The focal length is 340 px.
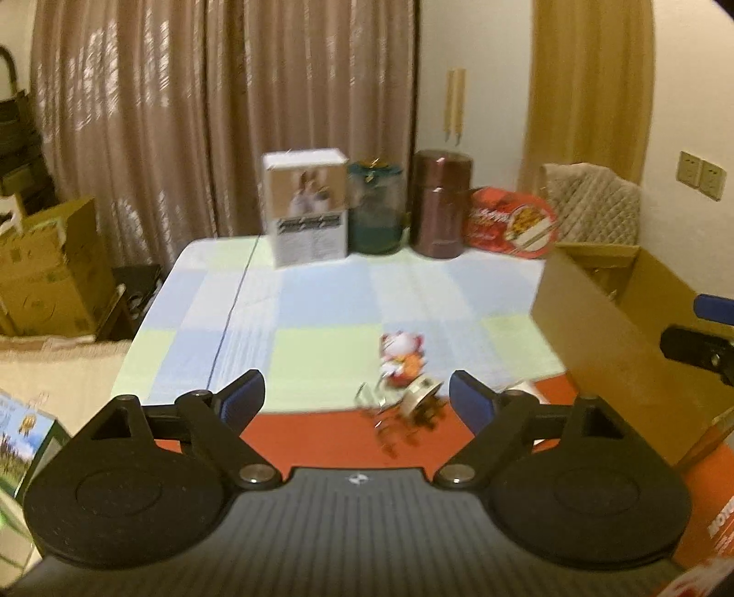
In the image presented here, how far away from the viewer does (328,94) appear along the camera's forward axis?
124.8cm

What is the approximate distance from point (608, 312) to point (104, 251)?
1.350 metres

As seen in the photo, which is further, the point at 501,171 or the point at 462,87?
the point at 462,87

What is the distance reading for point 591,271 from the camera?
1.456 ft

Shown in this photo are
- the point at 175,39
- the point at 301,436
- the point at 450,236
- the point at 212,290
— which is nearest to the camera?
the point at 301,436

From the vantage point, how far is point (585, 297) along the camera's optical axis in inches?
13.66

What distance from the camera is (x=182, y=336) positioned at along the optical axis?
0.432m

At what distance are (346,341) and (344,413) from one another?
11.6 centimetres

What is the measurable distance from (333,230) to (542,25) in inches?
26.46

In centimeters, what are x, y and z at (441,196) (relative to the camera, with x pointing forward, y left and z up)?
(58.0, -14.7, 17.0)

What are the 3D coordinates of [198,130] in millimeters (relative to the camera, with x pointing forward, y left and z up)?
(1198, 657, 667)

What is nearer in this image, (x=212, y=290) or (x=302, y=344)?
(x=302, y=344)

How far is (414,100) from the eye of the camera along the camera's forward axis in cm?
128.4

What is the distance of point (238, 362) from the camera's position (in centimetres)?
40.2

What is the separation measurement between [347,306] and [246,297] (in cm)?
15.8

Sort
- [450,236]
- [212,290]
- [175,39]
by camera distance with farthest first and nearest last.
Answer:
[175,39] > [450,236] > [212,290]

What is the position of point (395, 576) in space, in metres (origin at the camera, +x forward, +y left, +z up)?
(0.037, -0.005, -0.041)

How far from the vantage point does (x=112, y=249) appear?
139.7 centimetres

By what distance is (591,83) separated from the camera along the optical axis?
587mm

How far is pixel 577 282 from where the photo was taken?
0.361 m

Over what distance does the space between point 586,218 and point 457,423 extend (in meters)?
0.682

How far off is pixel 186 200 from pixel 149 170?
23.5 cm

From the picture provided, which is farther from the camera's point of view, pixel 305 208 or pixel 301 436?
pixel 305 208
